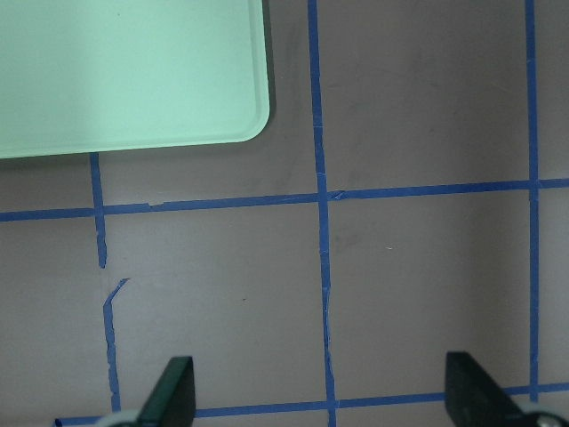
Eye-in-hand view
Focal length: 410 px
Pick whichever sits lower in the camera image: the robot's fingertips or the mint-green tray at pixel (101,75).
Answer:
the robot's fingertips
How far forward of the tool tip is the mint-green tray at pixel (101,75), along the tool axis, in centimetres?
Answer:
29cm
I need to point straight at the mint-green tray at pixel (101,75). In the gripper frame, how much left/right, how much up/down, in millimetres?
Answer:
left by 209mm / up by 175mm
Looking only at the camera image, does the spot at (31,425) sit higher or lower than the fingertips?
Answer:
lower
